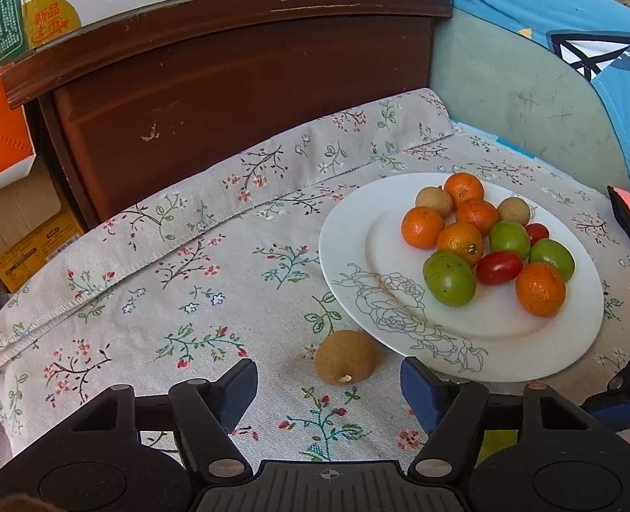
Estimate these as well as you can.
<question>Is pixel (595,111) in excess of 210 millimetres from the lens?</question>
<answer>Yes.</answer>
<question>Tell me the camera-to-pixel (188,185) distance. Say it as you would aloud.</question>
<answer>Two hundred sixty-two millimetres.</answer>
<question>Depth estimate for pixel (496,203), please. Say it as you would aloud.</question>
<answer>Two hundred seventy-three millimetres.</answer>
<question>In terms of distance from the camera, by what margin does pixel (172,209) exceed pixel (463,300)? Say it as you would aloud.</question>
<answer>Sixty-seven millimetres.</answer>
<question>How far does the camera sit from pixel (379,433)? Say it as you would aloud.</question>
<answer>One hundred fifty-two millimetres.</answer>
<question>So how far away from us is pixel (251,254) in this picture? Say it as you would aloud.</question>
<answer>Two hundred fifty-one millimetres.</answer>
